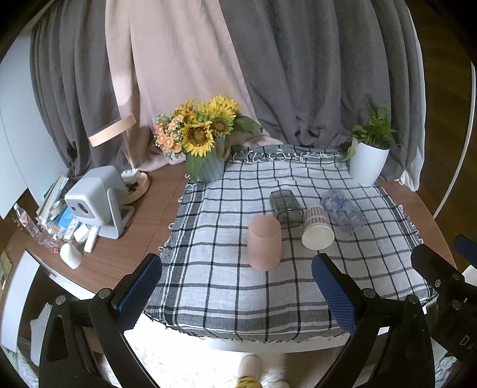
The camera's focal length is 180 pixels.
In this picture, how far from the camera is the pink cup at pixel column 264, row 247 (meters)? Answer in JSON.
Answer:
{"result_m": 0.311}
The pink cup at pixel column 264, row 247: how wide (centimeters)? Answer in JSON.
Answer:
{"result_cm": 6.1}
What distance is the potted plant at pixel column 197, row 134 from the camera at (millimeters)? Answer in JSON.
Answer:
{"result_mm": 440}
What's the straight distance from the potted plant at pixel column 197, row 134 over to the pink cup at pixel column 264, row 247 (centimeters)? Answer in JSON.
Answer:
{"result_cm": 32.0}
